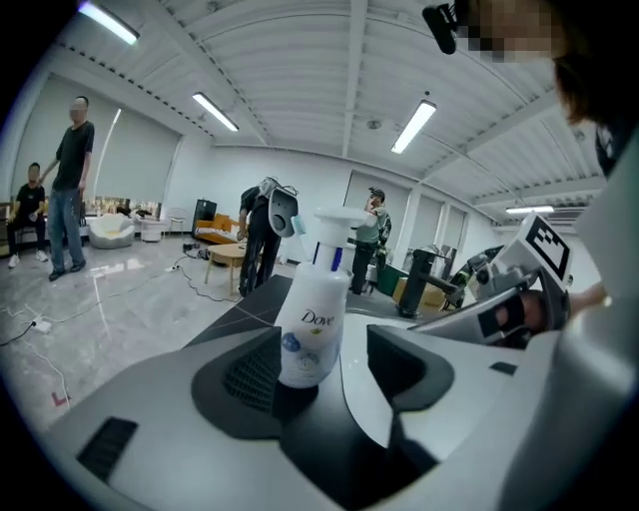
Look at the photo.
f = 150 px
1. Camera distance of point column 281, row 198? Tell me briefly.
Point column 281, row 198 sits 4.4 ft from the camera.
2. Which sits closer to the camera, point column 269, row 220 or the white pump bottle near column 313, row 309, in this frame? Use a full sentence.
Between point column 269, row 220 and the white pump bottle near column 313, row 309, the one that comes first in depth is the white pump bottle near column 313, row 309.
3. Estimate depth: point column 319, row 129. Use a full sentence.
The z-distance from the camera to point column 319, row 129 is 8.1 ft.
